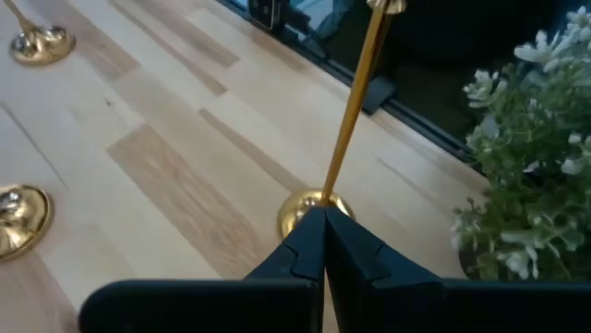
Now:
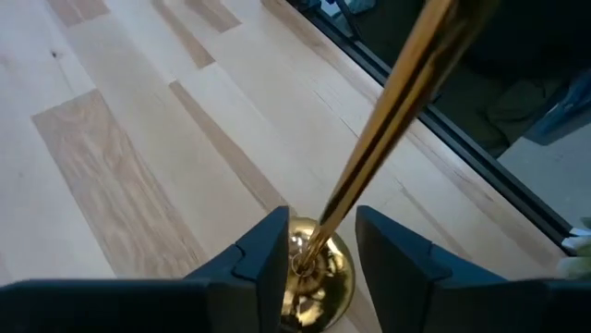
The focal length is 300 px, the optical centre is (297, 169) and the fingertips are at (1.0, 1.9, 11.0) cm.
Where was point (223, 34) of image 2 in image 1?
[229, 69]
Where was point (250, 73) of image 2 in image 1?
[255, 95]
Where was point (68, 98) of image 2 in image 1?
[128, 132]
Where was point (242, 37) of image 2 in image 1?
[243, 69]
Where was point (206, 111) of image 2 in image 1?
[229, 126]
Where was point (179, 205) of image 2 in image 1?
[225, 194]
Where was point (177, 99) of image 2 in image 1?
[206, 121]
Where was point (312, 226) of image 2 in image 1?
[319, 191]
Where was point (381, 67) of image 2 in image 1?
[350, 75]
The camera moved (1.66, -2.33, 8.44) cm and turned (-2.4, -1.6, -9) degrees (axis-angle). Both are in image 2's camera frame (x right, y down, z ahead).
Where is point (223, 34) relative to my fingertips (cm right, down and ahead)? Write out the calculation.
Match in image 1: (229, 69)
Lens distortion: small
Without the rotation = (229, 69) rotated by (2.4, 1.6, 9) degrees = (254, 47)
Shift in x = 254 − 223 = 31 px
Pixels from centre = 254 − 297 = -43 px
Depth = (focal length × move right − pixels from centre × move ahead) ÷ shift = (300 × 1.66 − (-43) × 8.44) ÷ 31 = (498 − (-362.92)) ÷ 31 = 860.92 ÷ 31 = 27.8 cm
Right of the camera = (x − centre x) × depth ÷ focal length = (223 − 297) × 27.8 ÷ 300 = -6.9 cm
Down from the camera = (y − centre y) × depth ÷ focal length = (34 − 169) × 27.8 ÷ 300 = -12.5 cm
Offset = (right, down, depth) − fingertips = (-6.9, -12.5, 27.8) − (1.0, 1.9, 11.0) = (-7.9, -14.4, 16.8) cm
Between the fingers? no
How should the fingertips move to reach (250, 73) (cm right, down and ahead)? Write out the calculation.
Match in image 1: (255, 95)
Lens distortion: small
Without the rotation = (255, 95) rotated by (2.4, 1.6, 9) degrees = (276, 77)
Shift in x = 276 − 250 = 26 px
Pixels from centre = 276 − 297 = -21 px
Depth = (focal length × move right − pixels from centre × move ahead) ÷ shift = (300 × 1.66 − (-21) × 8.44) ÷ 26 = (498 − (-177.24)) ÷ 26 = 675.24 ÷ 26 = 26.0 cm
Right of the camera = (x − centre x) × depth ÷ focal length = (250 − 297) × 26.0 ÷ 300 = -4.1 cm
Down from the camera = (y − centre y) × depth ÷ focal length = (73 − 169) × 26.0 ÷ 300 = -8.3 cm
Offset = (right, down, depth) − fingertips = (-4.1, -8.3, 26.0) − (1.0, 1.9, 11.0) = (-5.1, -10.2, 15.0) cm
Between the fingers? no
